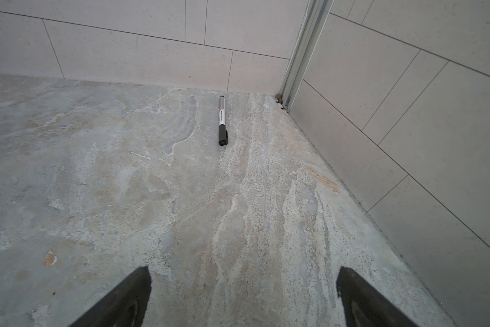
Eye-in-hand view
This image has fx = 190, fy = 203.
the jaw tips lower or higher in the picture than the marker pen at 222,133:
Lower.
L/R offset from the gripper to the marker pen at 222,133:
Left: 1.5 inches.
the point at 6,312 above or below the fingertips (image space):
Below.
